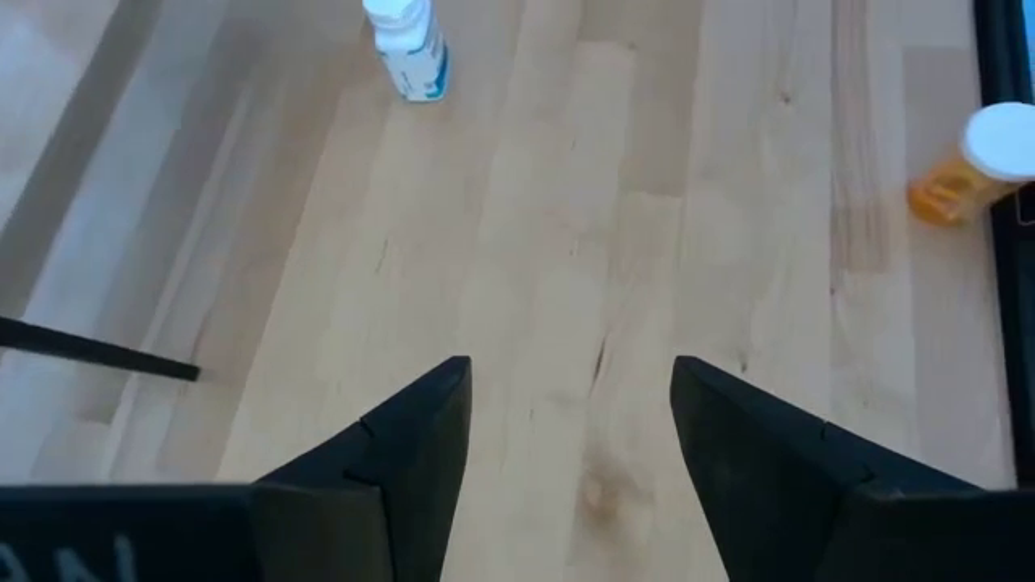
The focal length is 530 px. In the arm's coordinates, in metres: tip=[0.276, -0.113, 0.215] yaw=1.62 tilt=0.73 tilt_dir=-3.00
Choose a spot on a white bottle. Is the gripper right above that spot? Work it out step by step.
White bottle: pixel (408, 33)
Going straight down, the gripper lands at: (575, 464)
Offset right in the picture ≈ -0.101 m
Offset up in the picture ≈ 0.277 m
Picture right, in the arm's axes = (cos(yaw), sin(yaw)) = (cos(1.62), sin(1.62)) = (-0.049, 0.999)
Picture up, in the arm's axes = (-sin(yaw), cos(yaw)) = (-0.999, -0.049)
Move = offset right · picture right + offset up · picture up = -0.101 · (-0.049, 0.999) + 0.277 · (-0.999, -0.049) = (-0.272, -0.114) m
Target = tip + move = (0.276, -0.113) + (-0.272, -0.114) = (0.004, -0.227) m
Length of the move = √((-0.272)² + (-0.114)²) = 0.295 m
Lined up (within 0.02 m)? 0.295 ≥ 0.02, so no
